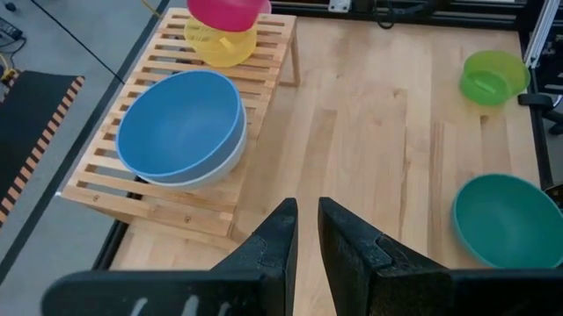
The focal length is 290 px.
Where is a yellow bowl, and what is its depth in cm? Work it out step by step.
Pixel: (223, 47)
Edge pixels: (186, 39), (254, 48)
Apparent span = sqrt((254 - 186)^2 + (48 - 39)^2) = 69 px
True span: about 10.7 cm
Depth = focal length * true span / apparent span = 290 * 10.7 / 69 = 45.0 cm
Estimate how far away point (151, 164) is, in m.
0.334
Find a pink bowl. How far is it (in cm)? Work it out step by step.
Pixel: (230, 16)
Edge pixels: (193, 15), (257, 15)
Apparent span = 257 - 193 = 64 px
True span: about 9.1 cm
Depth = focal length * true span / apparent span = 290 * 9.1 / 64 = 41.2 cm
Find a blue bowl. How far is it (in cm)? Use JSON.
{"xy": [180, 131], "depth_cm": 37.8}
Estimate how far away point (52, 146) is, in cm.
176.9
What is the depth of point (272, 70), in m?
0.457
